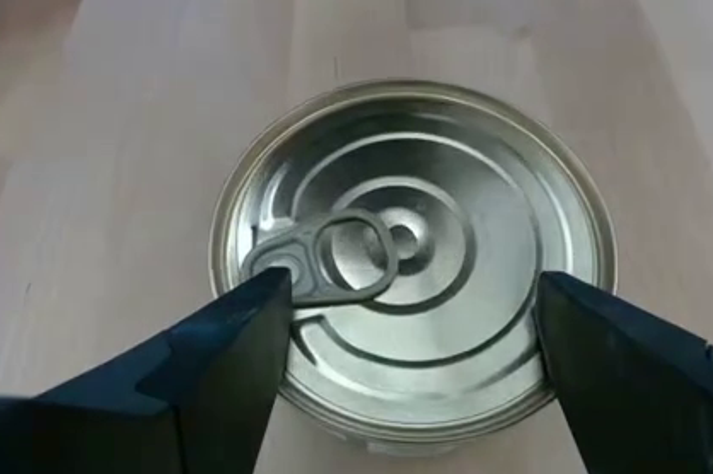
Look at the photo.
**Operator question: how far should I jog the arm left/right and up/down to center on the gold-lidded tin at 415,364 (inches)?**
0.0 inches left / 0.3 inches down

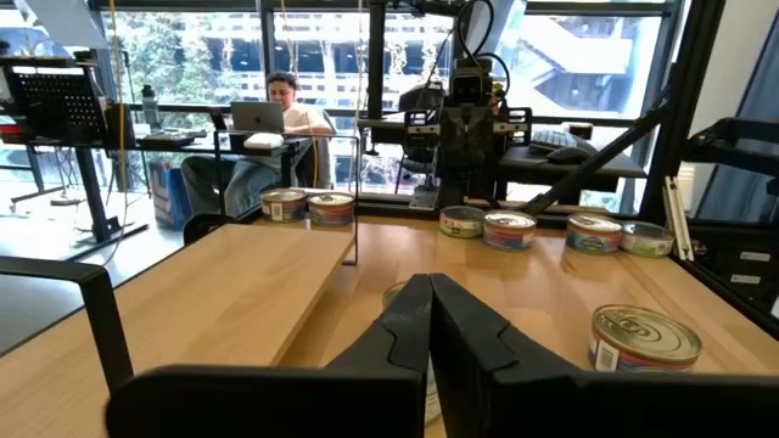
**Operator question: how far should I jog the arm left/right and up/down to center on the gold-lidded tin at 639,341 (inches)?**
8.1 inches right / 6.3 inches down

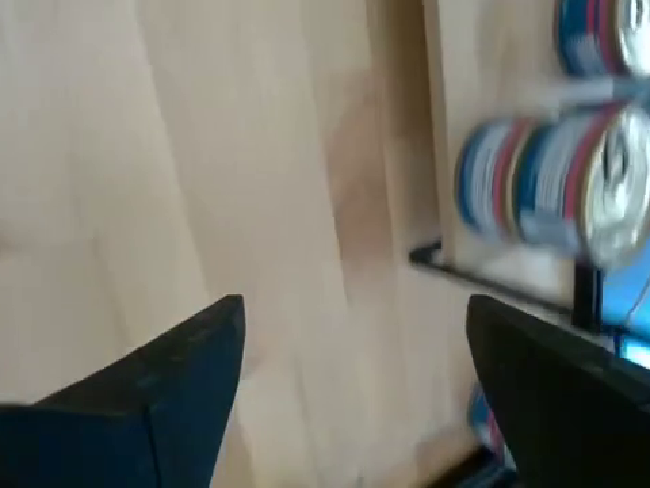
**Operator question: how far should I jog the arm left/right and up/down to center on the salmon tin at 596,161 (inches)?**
5.5 inches right / 0.5 inches up

